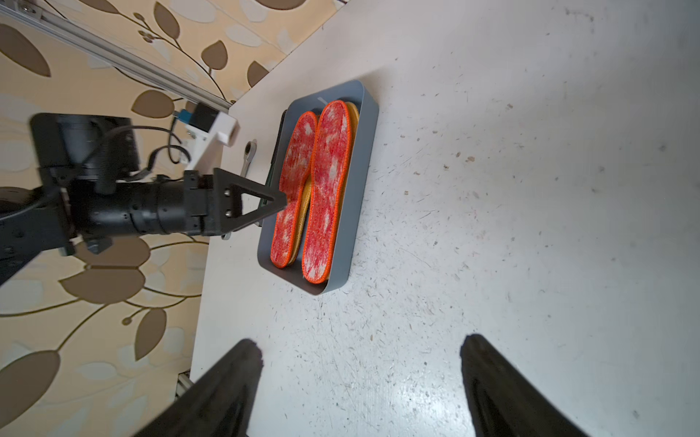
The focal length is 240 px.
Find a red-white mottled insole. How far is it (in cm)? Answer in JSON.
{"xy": [297, 158], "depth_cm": 39.3}
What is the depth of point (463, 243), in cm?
23.7
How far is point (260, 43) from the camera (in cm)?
55.1
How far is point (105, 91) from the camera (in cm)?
58.7
